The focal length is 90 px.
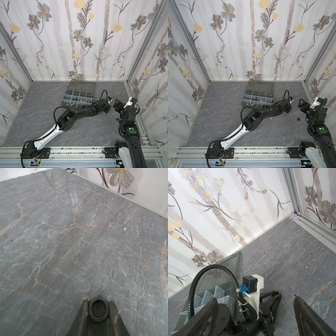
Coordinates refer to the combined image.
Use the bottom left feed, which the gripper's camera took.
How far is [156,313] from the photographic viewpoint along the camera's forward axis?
93 millimetres

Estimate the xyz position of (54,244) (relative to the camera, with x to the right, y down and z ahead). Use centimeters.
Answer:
(-4.4, -1.2, 15.2)

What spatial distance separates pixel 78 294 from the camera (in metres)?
0.110

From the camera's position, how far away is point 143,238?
0.152 meters

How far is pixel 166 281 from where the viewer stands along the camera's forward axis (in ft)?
0.361

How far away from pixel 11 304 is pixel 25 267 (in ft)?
0.127

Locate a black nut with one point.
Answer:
(98, 319)

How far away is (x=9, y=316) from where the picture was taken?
0.344ft

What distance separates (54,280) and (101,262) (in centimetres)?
6.3

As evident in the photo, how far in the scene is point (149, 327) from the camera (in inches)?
3.44

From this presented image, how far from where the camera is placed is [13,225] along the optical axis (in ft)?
0.578

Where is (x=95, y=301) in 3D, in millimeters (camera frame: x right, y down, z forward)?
(13, 48, 97)

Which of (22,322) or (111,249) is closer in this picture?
(22,322)

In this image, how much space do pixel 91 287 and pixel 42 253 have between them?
0.083 meters

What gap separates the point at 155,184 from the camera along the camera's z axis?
0.746 feet

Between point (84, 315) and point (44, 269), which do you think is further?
point (44, 269)

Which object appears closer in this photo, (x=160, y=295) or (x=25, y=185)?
(x=160, y=295)

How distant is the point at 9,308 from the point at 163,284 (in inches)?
7.05
